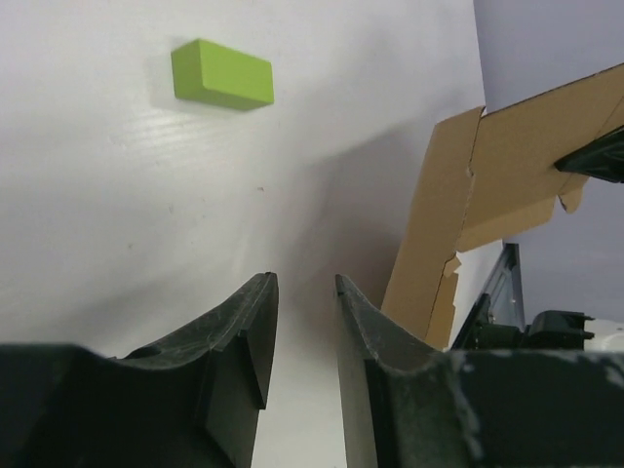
Query: The spot at (261,349) and the spot at (346,40): which of them is farther from the lens? Return JSON.
Result: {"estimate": "spot at (346,40)"}
Query: What's the z-distance of the spot at (476,119) from the camera? I need it in meters. Return JSON.
Result: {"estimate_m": 0.197}
Query: From the spot at (264,115), how far is the spot at (175,195)? I need it in meters. Return JSON.
Result: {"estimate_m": 0.088}
Query: I want the depth gap: how far behind the spot at (101,296) is the spot at (175,195)? I need it in meters. Return JSON.
Result: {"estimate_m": 0.030}
Query: Give me the range from the camera to the spot at (564,248). I need it in meters. Return JSON.
Result: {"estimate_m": 0.739}
Query: Tell me how far into the scene the spot at (264,115) sits, measured from the camera. I need it in meters. Return JSON.
Result: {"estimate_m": 0.253}
Query: What's the spatial distance between the spot at (101,296) and the spot at (476,119)? I need it in meters. Return JSON.
Result: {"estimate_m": 0.203}
Query: How distant is the spot at (564,248) from the spot at (346,40)? I need it in meters. Return JSON.
Result: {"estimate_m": 0.643}
